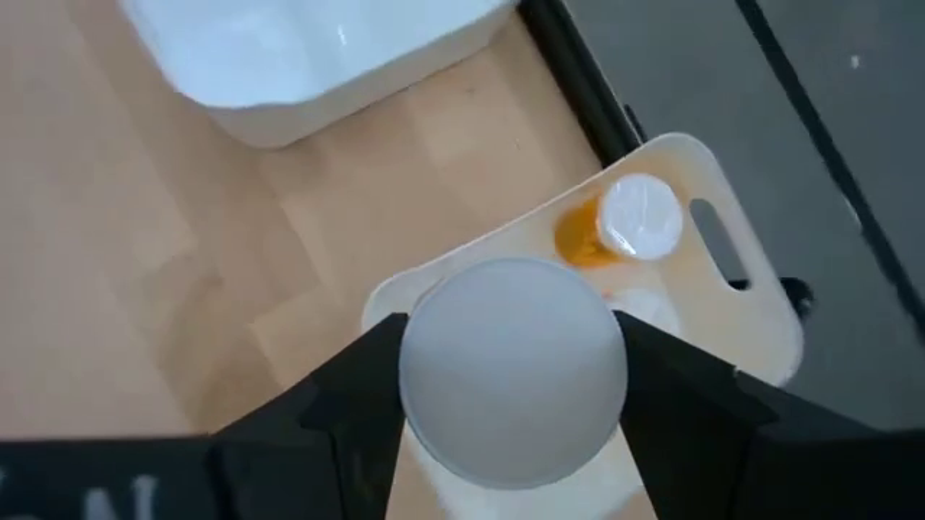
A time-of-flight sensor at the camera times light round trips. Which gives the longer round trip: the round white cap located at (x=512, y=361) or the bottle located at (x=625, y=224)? the bottle
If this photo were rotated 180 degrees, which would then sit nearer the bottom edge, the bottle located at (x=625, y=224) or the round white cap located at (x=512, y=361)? the bottle
